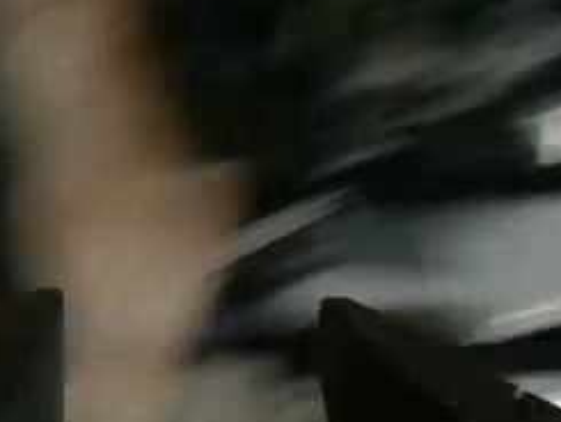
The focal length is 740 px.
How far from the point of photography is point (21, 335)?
83mm

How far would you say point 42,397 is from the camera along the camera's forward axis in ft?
0.264

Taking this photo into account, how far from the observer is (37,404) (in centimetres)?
7.8

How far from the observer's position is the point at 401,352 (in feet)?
0.300

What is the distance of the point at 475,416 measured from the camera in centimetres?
7.6
